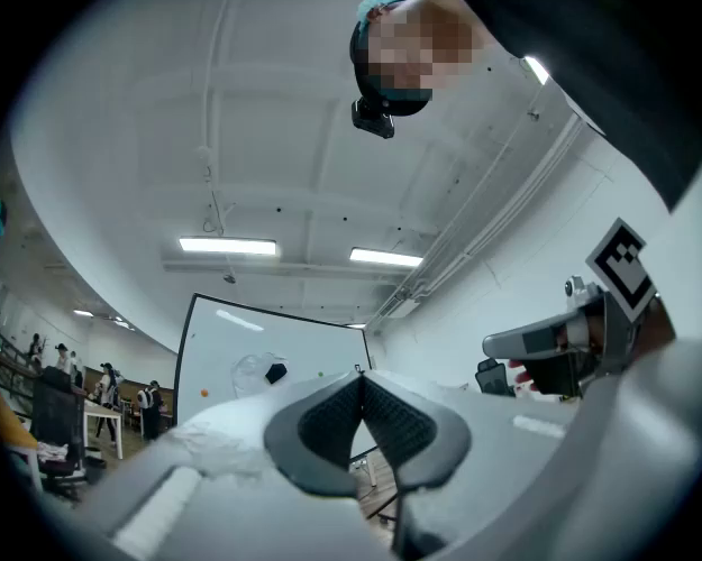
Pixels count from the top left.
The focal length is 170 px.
(1) how far between the spot at pixel (434, 340) and the distant whiteboard located at (235, 353)
I need it in m. Tell me briefly.
Solution: Approximately 3.95 m.
(2) what is distance between the spot at pixel (500, 305) and the spot at pixel (453, 251)
I need it in m. Tell me briefly.
Solution: ~1.41 m
(3) Work out how far the spot at pixel (436, 181) is from the spot at pixel (239, 370). I need it in m. Tell me briefly.
Solution: Approximately 3.43 m.
(4) how far away is the distant whiteboard located at (235, 353) from the camera in this shot
I need it in m. Tell me briefly.
Solution: About 0.68 m.
(5) Given the spot at pixel (239, 370) and the spot at pixel (472, 361), return the one closer to the camera. Answer in a sentence.
Solution: The spot at pixel (239, 370) is closer to the camera.
(6) Taking depth into account, what's the distance between the spot at pixel (474, 162) and the spot at pixel (472, 361) (m)? Tell me briefly.
Solution: About 3.66 m apart.
(7) Pick the farther one: the spot at pixel (453, 251) or the spot at pixel (474, 162). Tell me briefly.
Solution: Probably the spot at pixel (453, 251).
